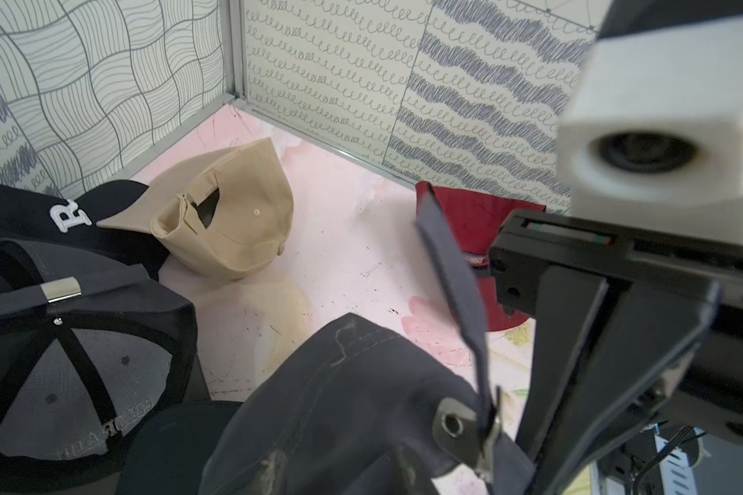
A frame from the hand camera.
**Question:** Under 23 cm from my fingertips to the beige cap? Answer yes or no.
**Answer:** No.

